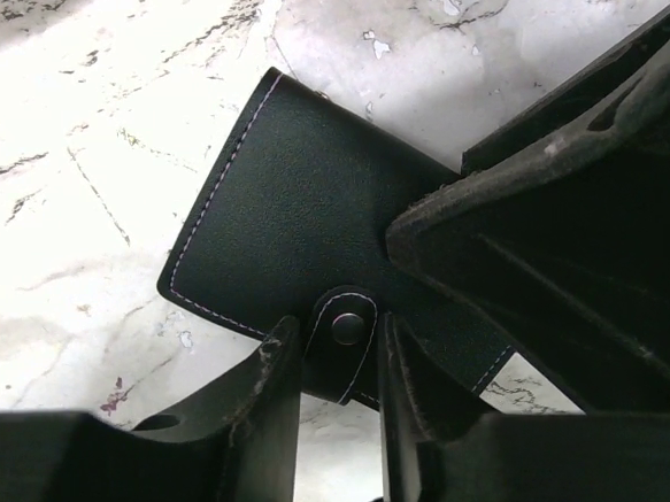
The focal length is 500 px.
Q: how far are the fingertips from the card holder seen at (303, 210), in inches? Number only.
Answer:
1.4
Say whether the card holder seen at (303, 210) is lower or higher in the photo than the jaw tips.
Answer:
higher
